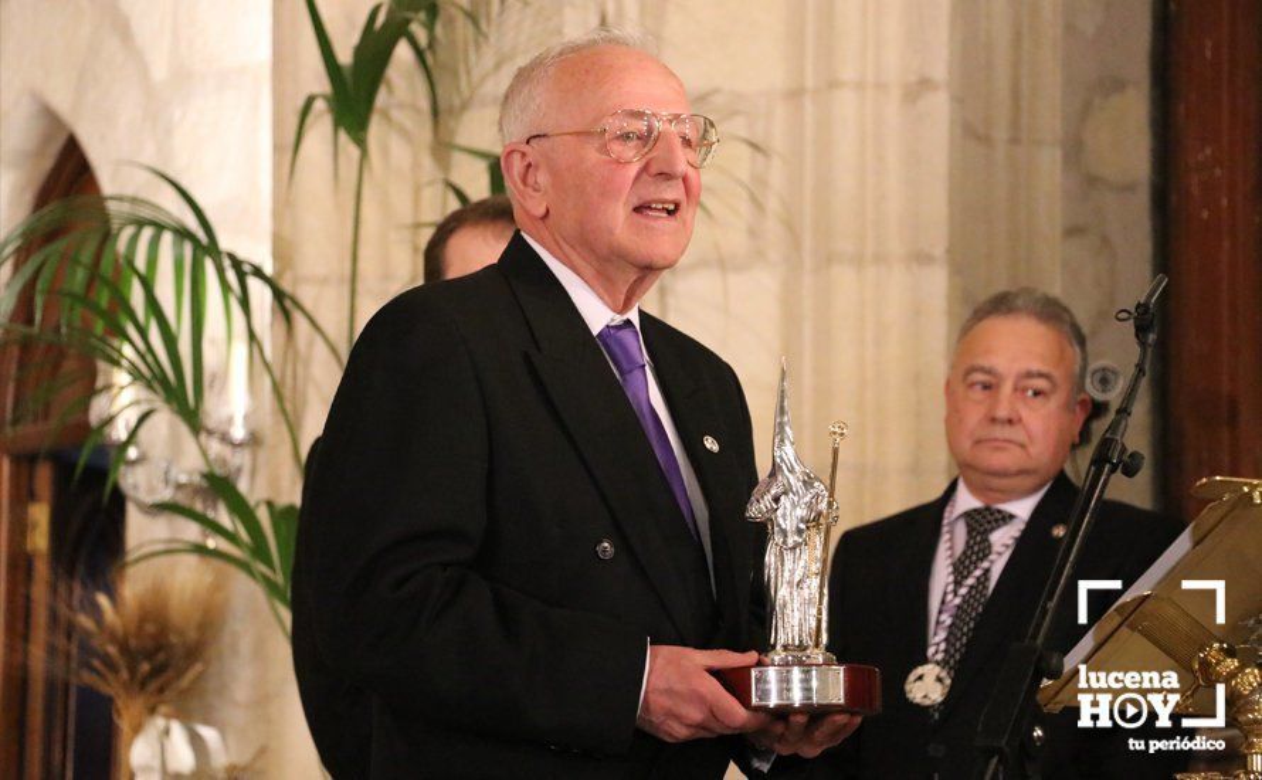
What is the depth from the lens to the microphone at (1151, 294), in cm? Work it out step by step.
Opposite edges: (1166, 275), (1139, 314)
Actual span across the line of sight: about 6.4 cm
Apparent span = sqrt((1166 - 1139)^2 + (314 - 275)^2) = 47 px
Focal length: about 3580 px
Depth = focal length * actual span / apparent span = 3580 * 6.4 / 47 = 487.5 cm
